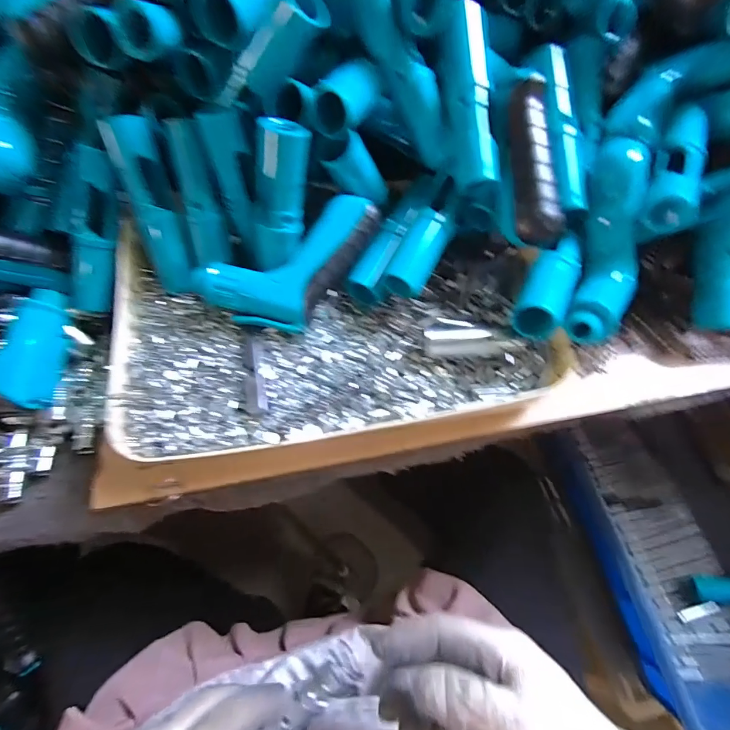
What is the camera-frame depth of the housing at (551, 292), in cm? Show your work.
Opposite edges: (570, 231), (531, 339)
Physical span across the line of sight ≈ 8.0 cm
Span in the image = √((570 - 531)² + (339 - 231)²) = 115 px
Focal length ≈ 410 px
Depth = focal length · physical span / span in the image = 410 · 8.0 / 115 = 28.5 cm
